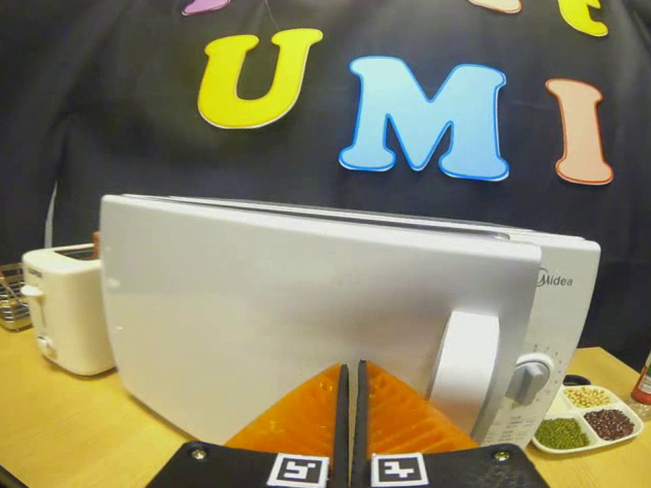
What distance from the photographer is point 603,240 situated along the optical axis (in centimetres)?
53.3

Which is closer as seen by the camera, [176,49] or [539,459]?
[539,459]

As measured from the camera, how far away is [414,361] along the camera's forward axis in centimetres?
13.4

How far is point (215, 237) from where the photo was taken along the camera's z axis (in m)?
0.169

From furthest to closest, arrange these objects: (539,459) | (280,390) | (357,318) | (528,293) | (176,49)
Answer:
(176,49), (539,459), (280,390), (357,318), (528,293)

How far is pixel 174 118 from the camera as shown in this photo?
2.316 feet

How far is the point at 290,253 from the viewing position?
15.0 cm

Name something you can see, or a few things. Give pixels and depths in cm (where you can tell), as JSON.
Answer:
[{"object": "knob", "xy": [529, 376], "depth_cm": 16.0}, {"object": "white toaster", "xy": [66, 310]}, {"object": "wire utensil holder", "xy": [8, 298]}, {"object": "wooden table", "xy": [2, 404]}, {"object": "white microwave", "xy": [562, 300], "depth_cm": 15.6}]

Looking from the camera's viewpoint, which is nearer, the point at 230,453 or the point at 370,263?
the point at 230,453

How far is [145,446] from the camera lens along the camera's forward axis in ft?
0.692

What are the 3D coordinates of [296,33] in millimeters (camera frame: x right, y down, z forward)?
(-85, -570, 656)

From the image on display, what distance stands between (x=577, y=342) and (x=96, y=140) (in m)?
1.056

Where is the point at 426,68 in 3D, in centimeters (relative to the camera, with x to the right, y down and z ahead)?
(20.4, -42.6, 60.1)

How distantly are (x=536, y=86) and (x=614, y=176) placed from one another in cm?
29.3

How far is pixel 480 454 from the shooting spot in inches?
2.57

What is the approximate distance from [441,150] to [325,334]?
1.836ft

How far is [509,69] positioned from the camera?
56.9 cm

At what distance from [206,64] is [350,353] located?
0.850 metres
